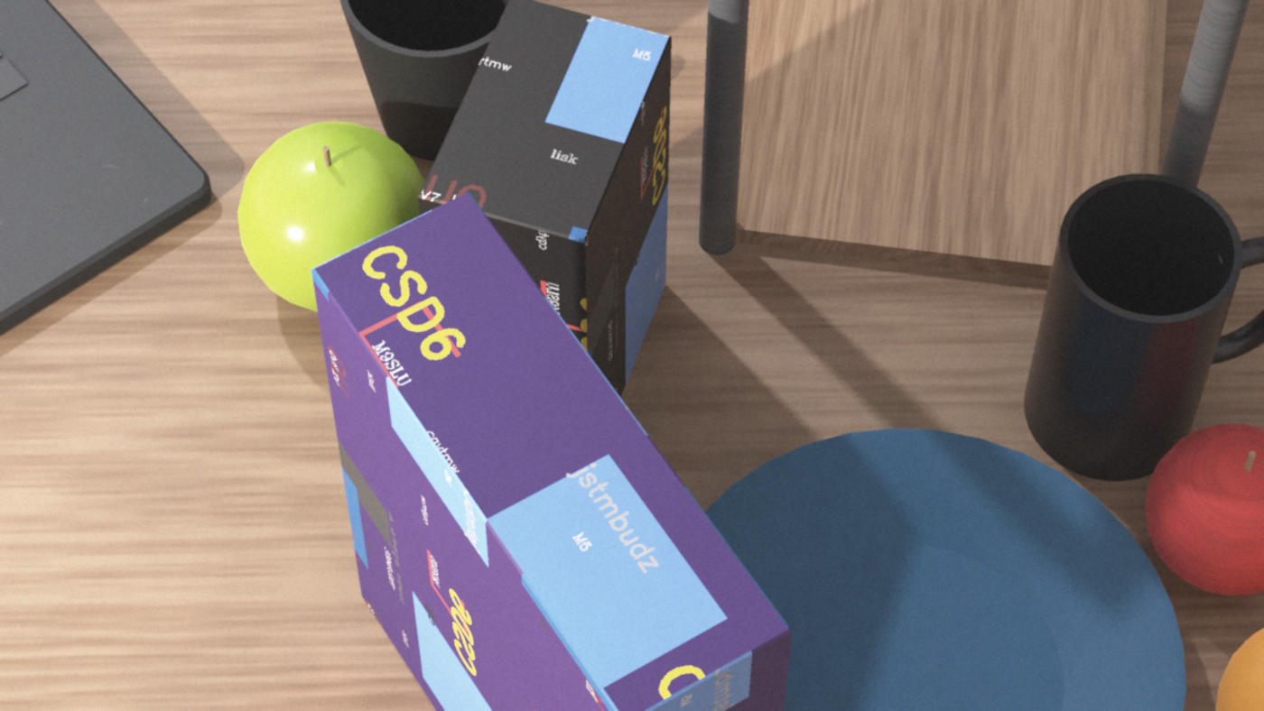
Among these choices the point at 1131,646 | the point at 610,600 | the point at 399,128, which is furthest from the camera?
the point at 399,128

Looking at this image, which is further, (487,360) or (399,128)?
(399,128)

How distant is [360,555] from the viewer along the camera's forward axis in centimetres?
104.9

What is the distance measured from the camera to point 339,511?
3.624ft

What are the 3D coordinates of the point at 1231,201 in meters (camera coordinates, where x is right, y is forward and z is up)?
(0.244, 1.185, 0.062)

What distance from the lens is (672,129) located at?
1204 millimetres

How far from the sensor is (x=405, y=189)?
1.12 m

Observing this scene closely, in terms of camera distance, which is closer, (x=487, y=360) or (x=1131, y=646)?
(x=487, y=360)

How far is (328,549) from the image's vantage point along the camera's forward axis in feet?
3.59

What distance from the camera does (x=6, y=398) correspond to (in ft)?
3.71

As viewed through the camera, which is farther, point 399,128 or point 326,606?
point 399,128

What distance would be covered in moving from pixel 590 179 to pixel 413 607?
0.524 feet

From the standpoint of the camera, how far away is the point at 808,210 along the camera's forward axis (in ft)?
3.84

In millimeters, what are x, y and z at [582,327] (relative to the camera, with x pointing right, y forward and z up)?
(-17, 1027, 10)

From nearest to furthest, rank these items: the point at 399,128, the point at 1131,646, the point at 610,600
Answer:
the point at 610,600 < the point at 1131,646 < the point at 399,128

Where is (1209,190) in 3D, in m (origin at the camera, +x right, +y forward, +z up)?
(0.235, 1.188, 0.067)

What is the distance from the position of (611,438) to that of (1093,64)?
419 millimetres

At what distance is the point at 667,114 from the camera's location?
106.5 cm

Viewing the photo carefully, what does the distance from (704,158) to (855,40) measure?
0.424 feet

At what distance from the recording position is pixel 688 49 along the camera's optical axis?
1227 millimetres

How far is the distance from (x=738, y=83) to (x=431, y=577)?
0.24 metres

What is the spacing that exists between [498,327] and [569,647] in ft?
0.36

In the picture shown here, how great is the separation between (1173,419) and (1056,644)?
9.5 cm
